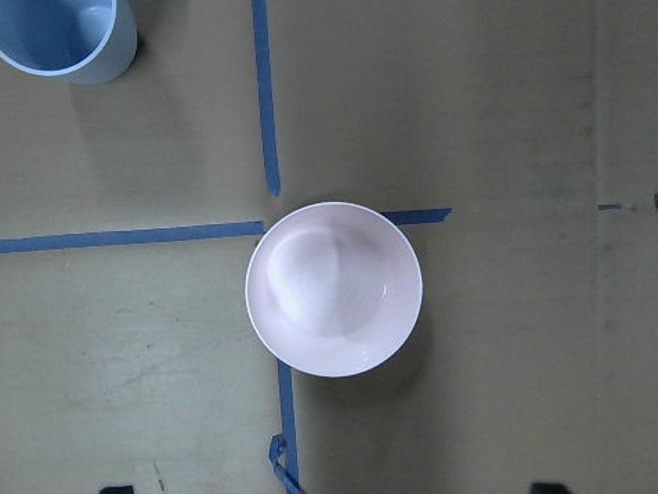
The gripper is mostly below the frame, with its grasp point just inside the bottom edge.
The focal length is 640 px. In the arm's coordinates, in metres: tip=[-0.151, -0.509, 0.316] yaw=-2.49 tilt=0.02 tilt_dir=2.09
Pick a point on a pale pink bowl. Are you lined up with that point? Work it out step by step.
Pale pink bowl: at (335, 291)
Spot straight below the gripper: (304, 285)
Error right in the image ≈ 0.023 m
Error up in the image ≈ -0.004 m
Image right, in the arm's axes = (cos(yaw), sin(yaw)) = (cos(-2.49), sin(-2.49)) = (-0.795, -0.606)
Image up, in the arm's axes = (-sin(yaw), cos(yaw)) = (0.606, -0.795)
Move = error right × image right + error up × image up = 0.023 × (-0.795, -0.606) + (-0.004) × (0.606, -0.795) = (-0.021, -0.011) m
New position = tip + move = (-0.151, -0.509) + (-0.021, -0.011) = (-0.172, -0.520) m
Distance to move = √((-0.021)² + (-0.011)²) = 0.024 m
Lined up (within 0.02 m)? 0.024 ≥ 0.02, so no
